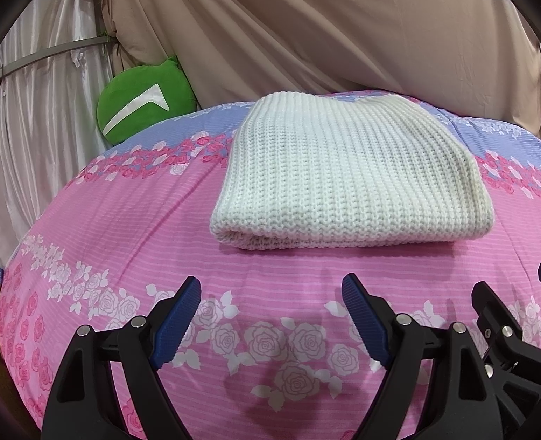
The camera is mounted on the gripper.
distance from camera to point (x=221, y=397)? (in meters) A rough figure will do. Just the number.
0.09
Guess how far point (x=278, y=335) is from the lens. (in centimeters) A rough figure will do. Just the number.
12
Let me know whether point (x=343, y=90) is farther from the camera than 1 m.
no
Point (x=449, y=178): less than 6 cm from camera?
no
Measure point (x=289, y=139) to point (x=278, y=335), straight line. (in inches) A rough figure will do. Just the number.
6
